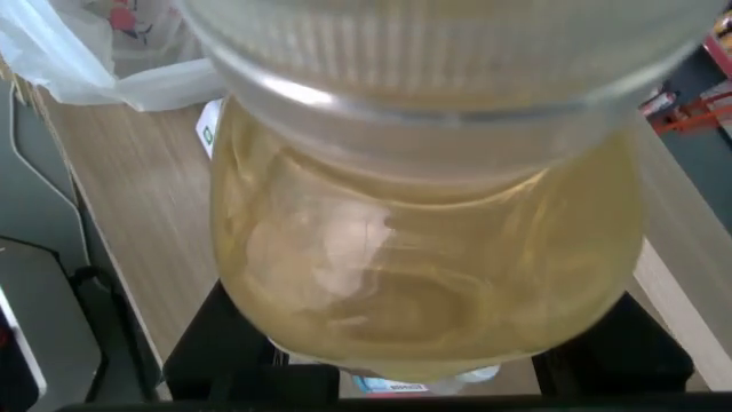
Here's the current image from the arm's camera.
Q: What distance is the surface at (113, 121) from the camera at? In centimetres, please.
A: About 39.6 centimetres.
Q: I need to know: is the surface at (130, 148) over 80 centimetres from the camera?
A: No.
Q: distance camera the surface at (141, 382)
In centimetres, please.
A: About 88.8 centimetres.
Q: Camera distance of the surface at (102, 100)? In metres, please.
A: About 0.388 metres.
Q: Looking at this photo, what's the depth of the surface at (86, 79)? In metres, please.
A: About 0.349 metres.
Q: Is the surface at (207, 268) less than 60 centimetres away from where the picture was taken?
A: Yes.
